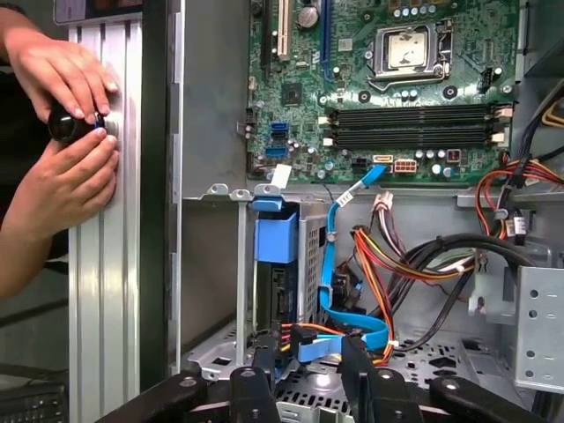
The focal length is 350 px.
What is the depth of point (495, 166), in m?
0.303
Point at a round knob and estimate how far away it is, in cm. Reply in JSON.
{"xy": [67, 129], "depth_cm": 40.2}
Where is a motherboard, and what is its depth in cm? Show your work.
Location: (400, 84)
Opposite edges: (248, 88), (513, 93)
Size in pixels = √((513 - 248)² + (93 - 88)²) = 265 px
True size ≈ 24.7 cm
Distance = focal length × true size / size in pixels = 350 × 24.7 / 265 = 32.6 cm
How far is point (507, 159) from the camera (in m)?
0.288
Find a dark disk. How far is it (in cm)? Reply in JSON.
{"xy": [451, 92], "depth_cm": 31.1}
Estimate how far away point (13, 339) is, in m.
1.163
